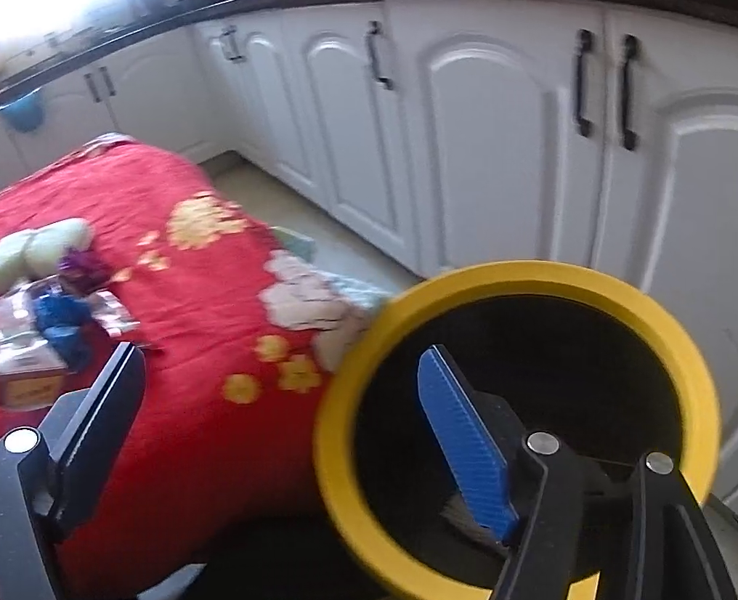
How far is the spot at pixel 93,402 from where the picture was taken? Roughly is fine. Reply in plain English.
Answer: The camera is 8 cm from the spot at pixel 93,402.
How far is the spot at pixel 383,330 from where the picture was taken? Roughly is fine. Reply in plain English.
Answer: The camera is 33 cm from the spot at pixel 383,330.
How far is the spot at pixel 519,132 from where the picture was taken? Roughly is fine. Reply in plain English.
Answer: The camera is 55 cm from the spot at pixel 519,132.
How far is the spot at pixel 517,51 from where the picture was taken? Roughly is fine. Reply in plain English.
Answer: The camera is 47 cm from the spot at pixel 517,51.
How far is the spot at pixel 73,284 from where the picture was taken? Roughly is fine. Reply in plain English.
Answer: The camera is 30 cm from the spot at pixel 73,284.
How far is the spot at pixel 294,100 from where the picture was taken? Roughly is fine. Reply in plain English.
Answer: The camera is 107 cm from the spot at pixel 294,100.
Estimate depth: the spot at pixel 171,348. Roughly is fine. Reply in plain English.
Answer: I'd say 26 cm.
